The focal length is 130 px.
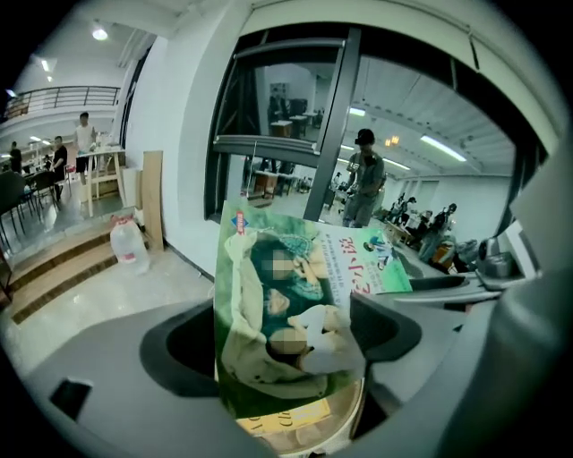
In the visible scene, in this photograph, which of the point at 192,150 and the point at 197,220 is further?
the point at 197,220

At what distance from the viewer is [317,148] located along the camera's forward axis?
2.120 ft

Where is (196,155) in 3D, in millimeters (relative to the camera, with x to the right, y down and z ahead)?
(-674, -571, 815)

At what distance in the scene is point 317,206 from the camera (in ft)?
2.386

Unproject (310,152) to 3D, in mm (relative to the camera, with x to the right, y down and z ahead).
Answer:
(128, -435, 672)

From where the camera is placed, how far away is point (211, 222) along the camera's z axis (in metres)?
1.139

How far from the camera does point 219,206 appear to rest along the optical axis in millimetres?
1217

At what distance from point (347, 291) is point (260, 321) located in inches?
3.22

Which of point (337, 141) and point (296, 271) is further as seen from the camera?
point (337, 141)

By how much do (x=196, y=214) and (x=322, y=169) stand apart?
105.1 centimetres

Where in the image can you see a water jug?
(129, 247)

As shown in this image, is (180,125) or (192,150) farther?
(192,150)

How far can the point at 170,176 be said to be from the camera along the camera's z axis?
2.609 feet

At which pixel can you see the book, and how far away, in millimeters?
(287, 303), 99 millimeters

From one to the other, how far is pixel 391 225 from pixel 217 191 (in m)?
4.055

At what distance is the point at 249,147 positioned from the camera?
2.587ft

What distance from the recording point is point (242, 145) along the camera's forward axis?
802mm

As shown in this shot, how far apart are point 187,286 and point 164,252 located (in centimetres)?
54.5

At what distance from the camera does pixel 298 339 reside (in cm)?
8.8
